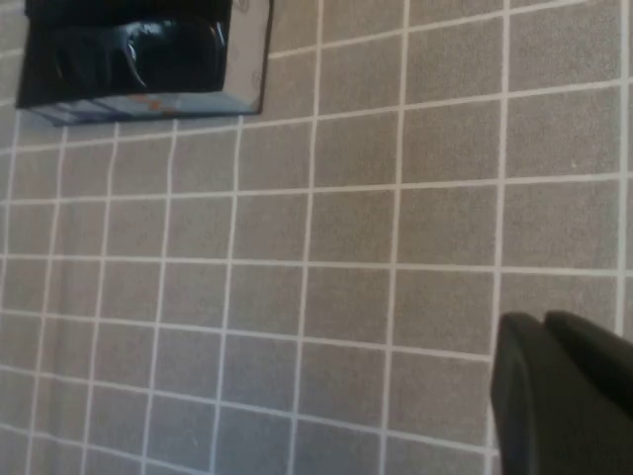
the case at (148, 104) vs the spot at (374, 161), which is further away
Answer in a sentence. The case at (148, 104) is the more distant one.
Give me the range from the camera to the spot at (473, 407). No need to be exact. Tell me briefly. Depth: 11 inches.
distance from camera to the spot at (203, 345)? No need to be exact. Tell me briefly. 13 inches from the camera.
